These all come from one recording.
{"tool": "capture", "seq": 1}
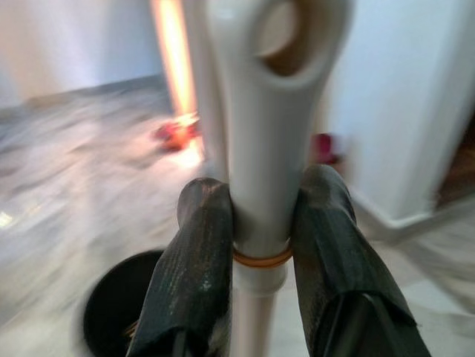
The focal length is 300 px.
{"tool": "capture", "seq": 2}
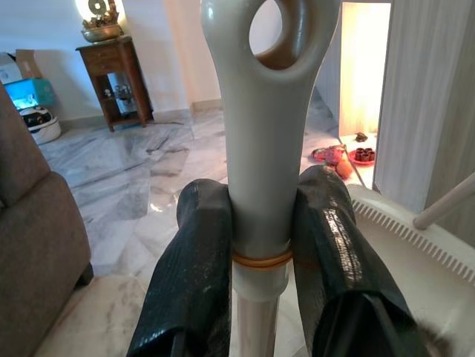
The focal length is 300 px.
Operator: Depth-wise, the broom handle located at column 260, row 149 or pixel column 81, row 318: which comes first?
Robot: broom handle located at column 260, row 149
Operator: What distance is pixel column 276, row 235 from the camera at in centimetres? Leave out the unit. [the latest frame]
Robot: 8.8
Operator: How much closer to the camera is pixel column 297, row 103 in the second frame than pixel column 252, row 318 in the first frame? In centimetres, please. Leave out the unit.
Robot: 4.8
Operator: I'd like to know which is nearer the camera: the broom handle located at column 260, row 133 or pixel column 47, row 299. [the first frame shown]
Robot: broom handle located at column 260, row 133
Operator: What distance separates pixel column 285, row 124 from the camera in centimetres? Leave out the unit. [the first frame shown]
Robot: 6.8
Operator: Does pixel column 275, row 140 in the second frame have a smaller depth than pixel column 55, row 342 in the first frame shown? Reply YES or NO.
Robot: YES
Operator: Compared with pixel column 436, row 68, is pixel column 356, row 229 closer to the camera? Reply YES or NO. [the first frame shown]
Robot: YES
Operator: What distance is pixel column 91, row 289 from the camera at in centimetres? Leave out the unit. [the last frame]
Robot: 109.3
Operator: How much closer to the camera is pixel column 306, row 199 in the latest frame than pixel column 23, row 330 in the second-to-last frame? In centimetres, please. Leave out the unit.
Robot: 78.3
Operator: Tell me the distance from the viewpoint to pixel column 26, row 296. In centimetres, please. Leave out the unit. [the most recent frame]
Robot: 82.2
